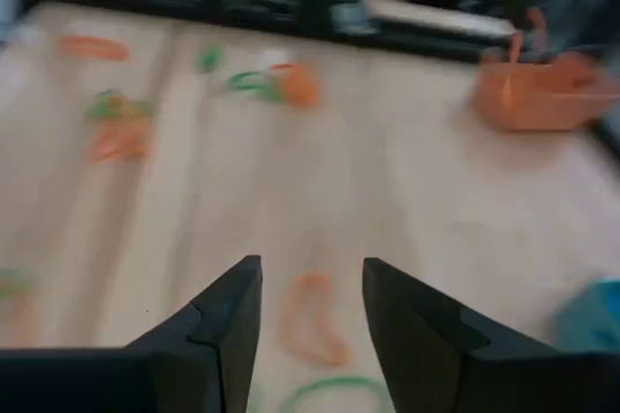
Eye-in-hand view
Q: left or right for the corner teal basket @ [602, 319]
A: right
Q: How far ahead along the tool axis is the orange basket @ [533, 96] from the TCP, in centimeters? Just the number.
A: 33.4
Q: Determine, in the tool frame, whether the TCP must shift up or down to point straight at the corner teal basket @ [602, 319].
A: down
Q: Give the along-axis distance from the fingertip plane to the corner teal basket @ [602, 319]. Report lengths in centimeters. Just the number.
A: 10.6
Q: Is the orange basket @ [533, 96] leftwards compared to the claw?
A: no
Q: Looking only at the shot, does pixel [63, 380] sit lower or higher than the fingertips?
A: lower
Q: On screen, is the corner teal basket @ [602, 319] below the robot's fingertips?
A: yes
